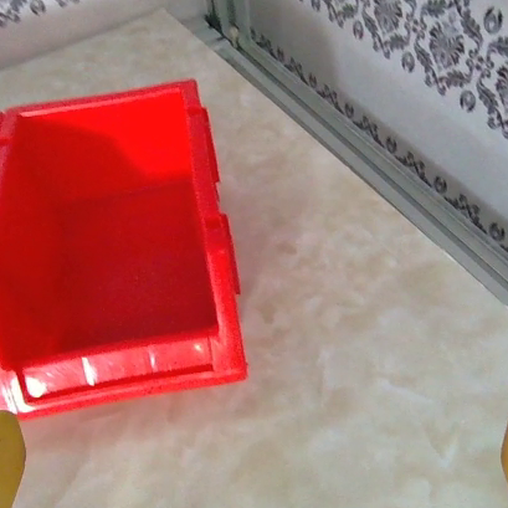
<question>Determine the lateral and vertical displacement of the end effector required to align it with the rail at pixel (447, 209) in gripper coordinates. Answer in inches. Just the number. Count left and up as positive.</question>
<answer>(-5.6, -2.4)</answer>
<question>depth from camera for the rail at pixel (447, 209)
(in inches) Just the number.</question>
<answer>14.6</answer>
